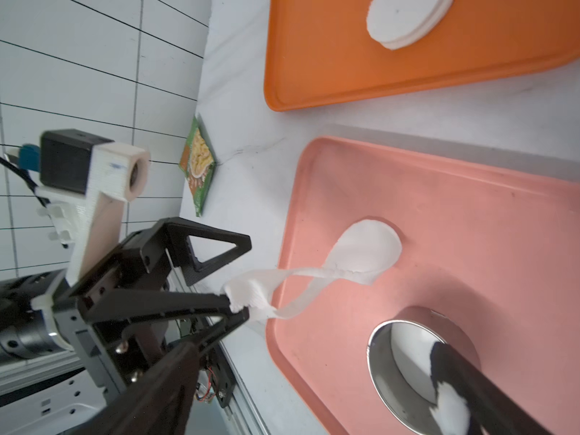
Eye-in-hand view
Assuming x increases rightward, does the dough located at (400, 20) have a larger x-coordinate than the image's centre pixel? yes
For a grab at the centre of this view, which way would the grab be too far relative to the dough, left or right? left
